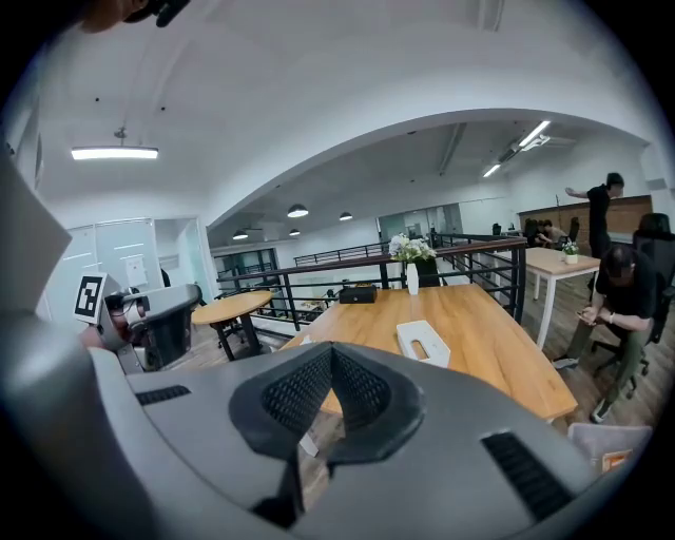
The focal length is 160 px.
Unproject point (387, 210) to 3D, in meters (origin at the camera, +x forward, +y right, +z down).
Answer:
(6.358, 2.272, -2.359)

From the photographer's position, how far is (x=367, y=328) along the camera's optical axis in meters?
0.727

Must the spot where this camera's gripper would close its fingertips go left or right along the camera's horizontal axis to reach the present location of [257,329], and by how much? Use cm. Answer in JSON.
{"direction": "left", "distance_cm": 129.6}

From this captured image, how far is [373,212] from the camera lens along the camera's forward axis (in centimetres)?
661.5

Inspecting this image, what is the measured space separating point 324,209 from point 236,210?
5.417 m

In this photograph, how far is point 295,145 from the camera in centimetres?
156.5

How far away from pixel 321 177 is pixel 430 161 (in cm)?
377.2

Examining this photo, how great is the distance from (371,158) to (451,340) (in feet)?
16.577

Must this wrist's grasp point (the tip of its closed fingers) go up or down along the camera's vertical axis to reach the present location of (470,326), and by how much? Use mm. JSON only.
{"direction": "down", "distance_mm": 199}

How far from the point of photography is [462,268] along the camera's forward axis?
9.989 feet

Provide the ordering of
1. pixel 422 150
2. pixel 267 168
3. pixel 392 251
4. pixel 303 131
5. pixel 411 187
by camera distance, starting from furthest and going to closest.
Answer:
pixel 411 187 → pixel 422 150 → pixel 267 168 → pixel 303 131 → pixel 392 251

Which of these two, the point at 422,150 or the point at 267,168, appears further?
the point at 422,150

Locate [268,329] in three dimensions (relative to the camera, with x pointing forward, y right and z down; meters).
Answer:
(2.334, -1.045, 1.016)

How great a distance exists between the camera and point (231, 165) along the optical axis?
2199mm

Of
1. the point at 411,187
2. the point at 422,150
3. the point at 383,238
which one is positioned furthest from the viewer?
the point at 383,238

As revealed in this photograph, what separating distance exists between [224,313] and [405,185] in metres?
7.042

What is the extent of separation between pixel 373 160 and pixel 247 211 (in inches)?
207.72

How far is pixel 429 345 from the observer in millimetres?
483

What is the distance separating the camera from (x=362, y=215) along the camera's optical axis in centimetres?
684.8

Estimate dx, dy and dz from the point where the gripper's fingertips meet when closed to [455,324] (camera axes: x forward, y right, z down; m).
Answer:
(0.465, 0.533, 0.201)

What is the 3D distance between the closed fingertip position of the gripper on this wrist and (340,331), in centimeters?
69.9

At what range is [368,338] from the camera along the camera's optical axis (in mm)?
650

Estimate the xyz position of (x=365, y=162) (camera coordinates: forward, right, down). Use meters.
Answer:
(4.312, 0.958, -3.143)

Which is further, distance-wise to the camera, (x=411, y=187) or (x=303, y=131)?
(x=411, y=187)

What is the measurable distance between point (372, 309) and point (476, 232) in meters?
6.813

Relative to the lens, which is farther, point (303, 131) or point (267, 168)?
point (267, 168)

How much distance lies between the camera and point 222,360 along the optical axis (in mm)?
1732
